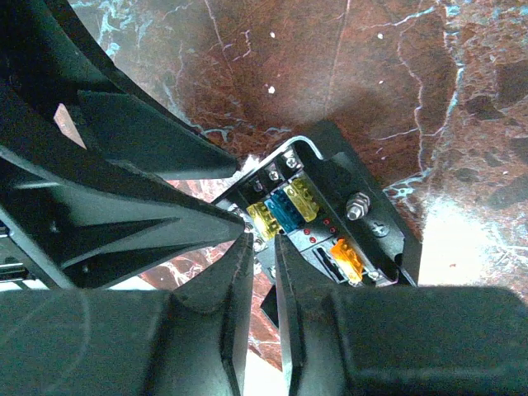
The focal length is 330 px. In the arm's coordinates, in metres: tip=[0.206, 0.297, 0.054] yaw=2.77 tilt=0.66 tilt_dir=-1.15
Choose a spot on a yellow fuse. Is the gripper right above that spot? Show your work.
Yellow fuse: pixel (264, 219)
Where the gripper would land: (264, 230)
Error right in the picture ~ 0.000 m
Error up in the picture ~ 0.005 m
Picture right, in the arm's axes = (cos(yaw), sin(yaw)) = (cos(2.77), sin(2.77)) = (-0.932, 0.363)
Picture up, in the arm's axes = (-sin(yaw), cos(yaw)) = (-0.363, -0.932)
Move = error right * picture right + error up * picture up = 0.000 * (-0.932, 0.363) + 0.005 * (-0.363, -0.932) = (-0.002, -0.005) m
New position = tip + move = (0.206, 0.297) + (-0.002, -0.005) = (0.204, 0.292) m
Length of the move = sqrt((-0.002)**2 + (-0.005)**2) = 0.005 m
Lined up (within 0.02 m)? 0.005 < 0.02, so yes
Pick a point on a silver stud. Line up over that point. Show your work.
Silver stud: pixel (358, 205)
Where the gripper would land: (264, 230)
Error right in the picture ~ 0.041 m
Error up in the picture ~ 0.017 m
Picture right, in the arm's axes = (cos(yaw), sin(yaw)) = (cos(2.77), sin(2.77)) = (-0.932, 0.363)
Picture up, in the arm's axes = (-sin(yaw), cos(yaw)) = (-0.363, -0.932)
Move = error right * picture right + error up * picture up = 0.041 * (-0.932, 0.363) + 0.017 * (-0.363, -0.932) = (-0.044, -0.001) m
New position = tip + move = (0.206, 0.297) + (-0.044, -0.001) = (0.162, 0.296) m
Length of the move = sqrt((-0.044)**2 + (-0.001)**2) = 0.044 m
Already lined up (within 0.02 m)? 0.044 >= 0.02, so no
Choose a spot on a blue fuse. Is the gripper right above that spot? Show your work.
Blue fuse: pixel (283, 210)
Where the gripper would land: (264, 230)
Error right in the picture ~ 0.009 m
Error up in the picture ~ 0.011 m
Picture right, in the arm's axes = (cos(yaw), sin(yaw)) = (cos(2.77), sin(2.77)) = (-0.932, 0.363)
Picture up, in the arm's axes = (-sin(yaw), cos(yaw)) = (-0.363, -0.932)
Move = error right * picture right + error up * picture up = 0.009 * (-0.932, 0.363) + 0.011 * (-0.363, -0.932) = (-0.012, -0.007) m
New position = tip + move = (0.206, 0.297) + (-0.012, -0.007) = (0.194, 0.290) m
Length of the move = sqrt((-0.012)**2 + (-0.007)**2) = 0.014 m
Lined up (within 0.02 m)? 0.014 < 0.02, so yes
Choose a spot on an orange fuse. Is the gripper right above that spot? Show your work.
Orange fuse: pixel (346, 257)
Where the gripper would land: (264, 230)
Error right in the picture ~ 0.040 m
Error up in the picture ~ -0.005 m
Picture right, in the arm's axes = (cos(yaw), sin(yaw)) = (cos(2.77), sin(2.77)) = (-0.932, 0.363)
Picture up, in the arm's axes = (-sin(yaw), cos(yaw)) = (-0.363, -0.932)
Move = error right * picture right + error up * picture up = 0.040 * (-0.932, 0.363) + (-0.005) * (-0.363, -0.932) = (-0.035, 0.019) m
New position = tip + move = (0.206, 0.297) + (-0.035, 0.019) = (0.171, 0.316) m
Length of the move = sqrt((-0.035)**2 + 0.019**2) = 0.040 m
Lined up (within 0.02 m)? 0.040 >= 0.02, so no
